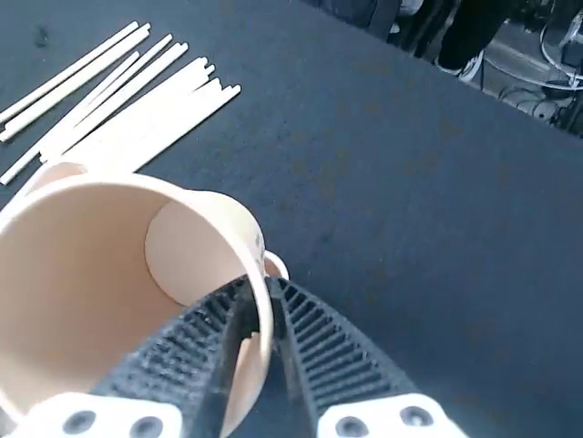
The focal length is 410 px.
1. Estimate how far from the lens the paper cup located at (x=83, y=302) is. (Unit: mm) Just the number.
160
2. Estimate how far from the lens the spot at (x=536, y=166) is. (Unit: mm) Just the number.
407
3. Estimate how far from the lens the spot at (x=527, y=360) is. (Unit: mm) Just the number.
340
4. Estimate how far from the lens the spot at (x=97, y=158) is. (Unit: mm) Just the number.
393
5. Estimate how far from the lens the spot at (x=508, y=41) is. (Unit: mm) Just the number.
1307
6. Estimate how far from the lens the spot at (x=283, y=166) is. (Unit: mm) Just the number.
396
